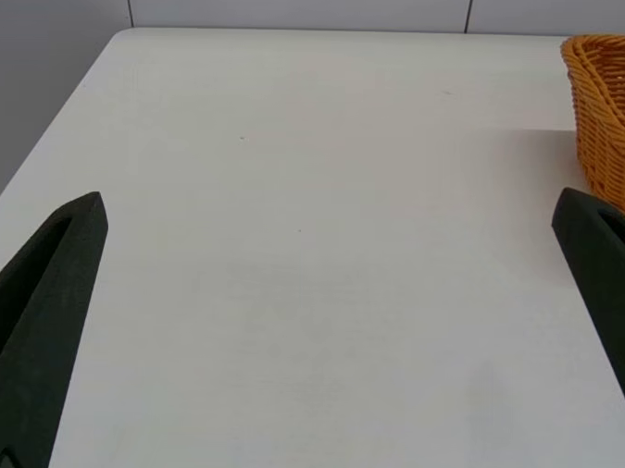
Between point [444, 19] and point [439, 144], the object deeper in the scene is point [444, 19].
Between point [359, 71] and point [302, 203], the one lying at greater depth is point [359, 71].
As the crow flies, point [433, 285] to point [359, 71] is 31.4 cm.
